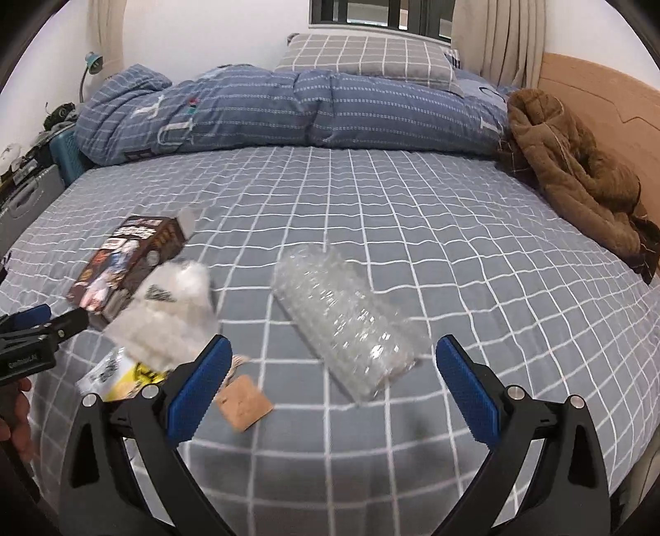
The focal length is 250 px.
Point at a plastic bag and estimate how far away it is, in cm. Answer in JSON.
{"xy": [365, 341], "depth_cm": 15.7}
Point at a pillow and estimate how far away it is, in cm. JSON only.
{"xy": [420, 62], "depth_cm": 57.2}
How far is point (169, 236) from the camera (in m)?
0.25
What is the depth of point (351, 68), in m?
0.61
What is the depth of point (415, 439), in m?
0.14
